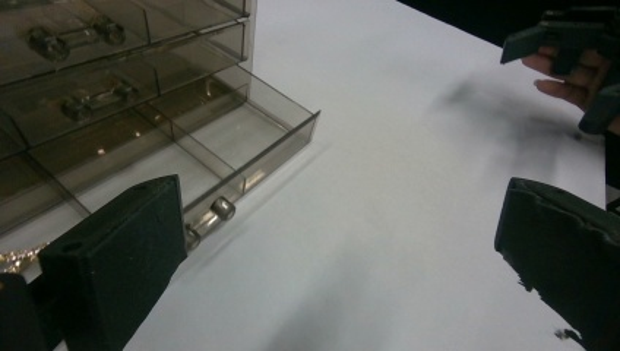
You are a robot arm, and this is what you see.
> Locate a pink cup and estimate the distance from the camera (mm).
I don't see a pink cup.
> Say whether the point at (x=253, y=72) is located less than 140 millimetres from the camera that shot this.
no
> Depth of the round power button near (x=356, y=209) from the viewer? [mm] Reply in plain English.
No round power button in view, so I can't say.
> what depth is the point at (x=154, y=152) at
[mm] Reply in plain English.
The distance from the camera to the point at (x=154, y=152) comes out to 213 millimetres.
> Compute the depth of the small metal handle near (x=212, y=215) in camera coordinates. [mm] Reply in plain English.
Along the camera's viewing axis, the small metal handle near (x=212, y=215) is 176 millimetres out.
